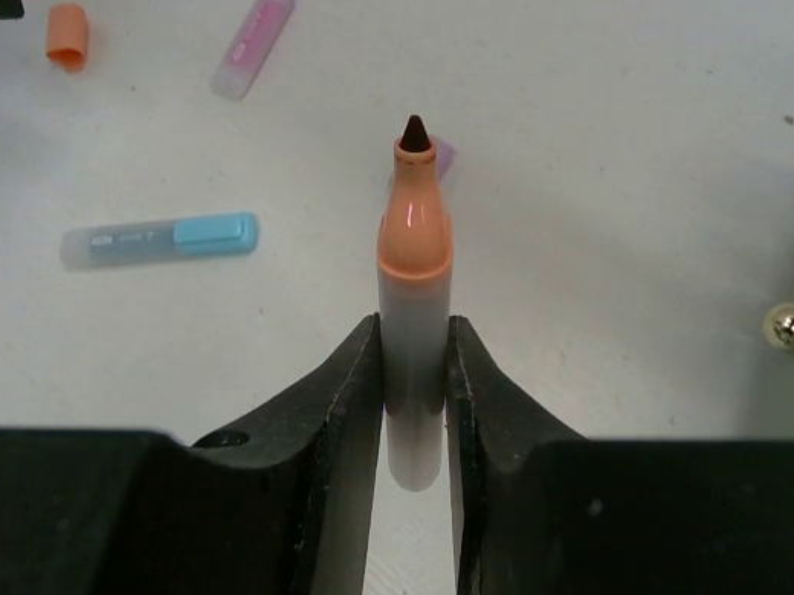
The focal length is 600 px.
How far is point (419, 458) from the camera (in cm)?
14.8
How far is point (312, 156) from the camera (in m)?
0.376
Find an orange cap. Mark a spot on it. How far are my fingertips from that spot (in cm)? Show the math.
Where the fingertips would meet: at (416, 332), depth ≈ 14.9 cm
Orange cap: at (66, 49), depth ≈ 40.0 cm
Ahead = object depth - fingertip depth = 40.0 - 14.9 = 25.1 cm
Right of the fingertips ≈ -24.8 cm
Down from the fingertips ≈ -16.3 cm
Distance = √(ahead² + right² + down²) = √(25.1² + (-24.8)² + (-16.3)²) = 38.9 cm
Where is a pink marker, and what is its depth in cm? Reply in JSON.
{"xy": [269, 12], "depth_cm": 39.8}
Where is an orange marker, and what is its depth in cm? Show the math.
Location: (416, 244)
Edges: (380, 303), (448, 303)
Size in pixels = 448 - 380 = 68 px
Physical size ≈ 1.3 cm
Depth = focal length · physical size / size in pixels = 600 · 1.3 / 68 = 11.5 cm
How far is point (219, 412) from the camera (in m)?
0.331
